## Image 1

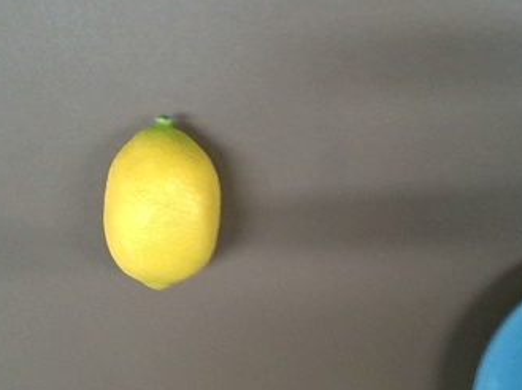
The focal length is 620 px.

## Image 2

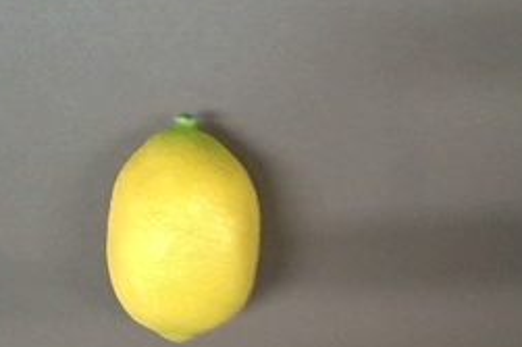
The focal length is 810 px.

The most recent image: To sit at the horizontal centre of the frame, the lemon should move right.
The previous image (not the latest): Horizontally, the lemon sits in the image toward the left.
